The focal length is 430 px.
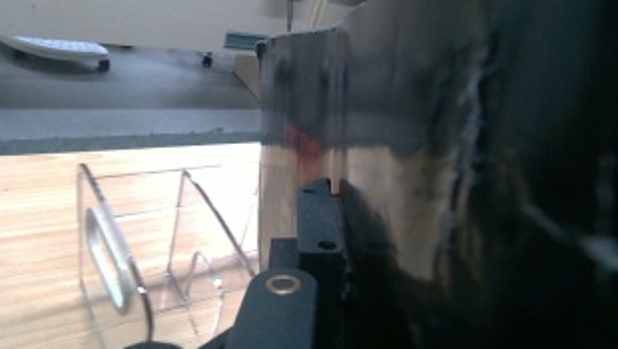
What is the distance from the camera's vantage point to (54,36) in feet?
4.57

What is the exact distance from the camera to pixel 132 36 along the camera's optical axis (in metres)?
1.52

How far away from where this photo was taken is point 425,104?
64 millimetres

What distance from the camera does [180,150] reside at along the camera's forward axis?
1.962ft

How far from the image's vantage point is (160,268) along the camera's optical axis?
41.8 cm

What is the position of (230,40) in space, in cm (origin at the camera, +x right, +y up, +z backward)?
(-31.1, 52.4, -171.4)

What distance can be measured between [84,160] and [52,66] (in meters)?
1.62

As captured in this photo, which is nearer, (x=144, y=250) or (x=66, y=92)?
(x=144, y=250)

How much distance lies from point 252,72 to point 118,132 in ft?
2.75

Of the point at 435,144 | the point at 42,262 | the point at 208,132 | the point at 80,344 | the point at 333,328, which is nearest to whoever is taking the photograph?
the point at 435,144

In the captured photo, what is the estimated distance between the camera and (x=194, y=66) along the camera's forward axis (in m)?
2.30

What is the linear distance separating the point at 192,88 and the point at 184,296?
5.947ft

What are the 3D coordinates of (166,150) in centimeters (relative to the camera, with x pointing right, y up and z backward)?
(-19.5, 3.2, -58.8)

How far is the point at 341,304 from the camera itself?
83 mm

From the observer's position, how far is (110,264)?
262 mm

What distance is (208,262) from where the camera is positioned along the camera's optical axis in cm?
44.1

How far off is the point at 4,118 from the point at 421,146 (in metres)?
1.78

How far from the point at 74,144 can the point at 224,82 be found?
94.2 centimetres

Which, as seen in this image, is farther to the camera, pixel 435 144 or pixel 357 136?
pixel 357 136

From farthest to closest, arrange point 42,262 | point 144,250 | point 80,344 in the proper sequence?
1. point 144,250
2. point 42,262
3. point 80,344

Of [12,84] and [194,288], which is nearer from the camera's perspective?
[194,288]

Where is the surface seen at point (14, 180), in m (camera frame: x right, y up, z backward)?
(-0.315, -0.007, -0.451)
